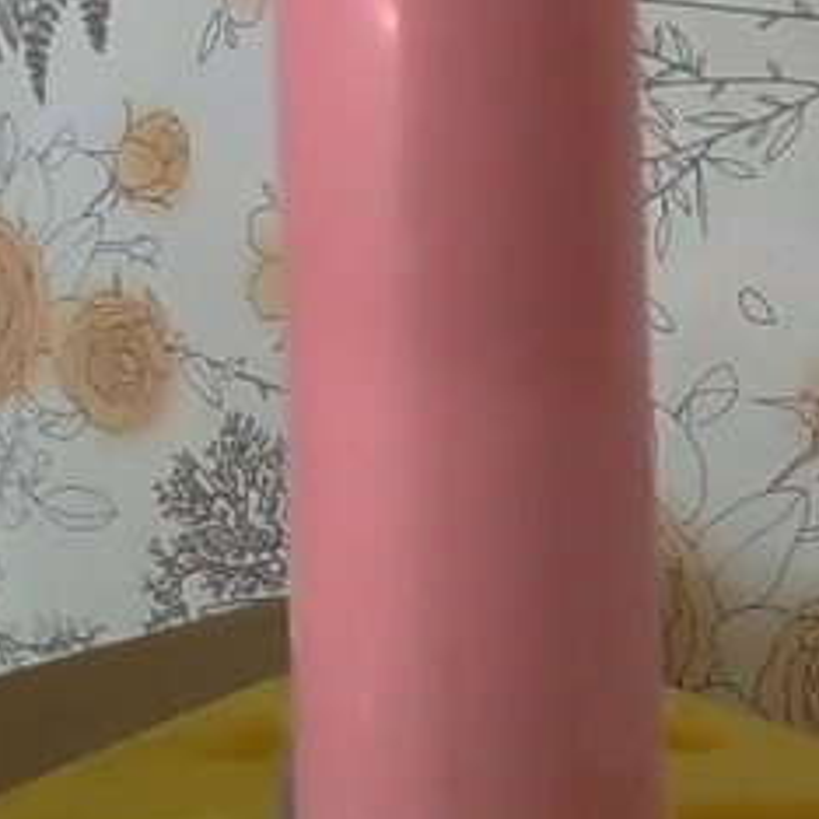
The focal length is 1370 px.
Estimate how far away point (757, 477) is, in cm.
19.3
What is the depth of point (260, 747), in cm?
8.1
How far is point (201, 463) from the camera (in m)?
0.25
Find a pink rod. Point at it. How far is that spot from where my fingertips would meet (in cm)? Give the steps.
Where the fingertips would meet: pixel (458, 736), depth ≈ 9.3 cm
Pink rod: pixel (474, 498), depth ≈ 4.5 cm
Ahead = object depth − fingertip depth = 4.5 − 9.3 = -4.8 cm
Right of the fingertips ≈ 0.0 cm
Down from the fingertips ≈ -2.6 cm
Distance = √(ahead² + right² + down²) = √((-4.8)² + 0.0² + (-2.6)²) = 5.5 cm
